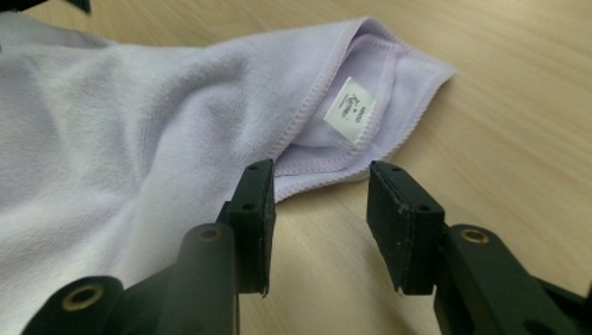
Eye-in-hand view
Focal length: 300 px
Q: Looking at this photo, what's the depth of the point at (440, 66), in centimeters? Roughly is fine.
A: Maybe 17 cm.
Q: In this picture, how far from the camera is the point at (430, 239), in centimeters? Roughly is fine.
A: 7 cm, roughly.
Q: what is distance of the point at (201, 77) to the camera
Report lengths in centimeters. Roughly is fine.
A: The camera is 15 cm from the point at (201, 77).
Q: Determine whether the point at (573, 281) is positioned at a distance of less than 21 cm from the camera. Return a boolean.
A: True
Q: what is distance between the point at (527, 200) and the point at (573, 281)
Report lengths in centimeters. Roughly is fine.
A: I'd say 3 cm.
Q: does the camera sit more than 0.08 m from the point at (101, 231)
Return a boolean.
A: True
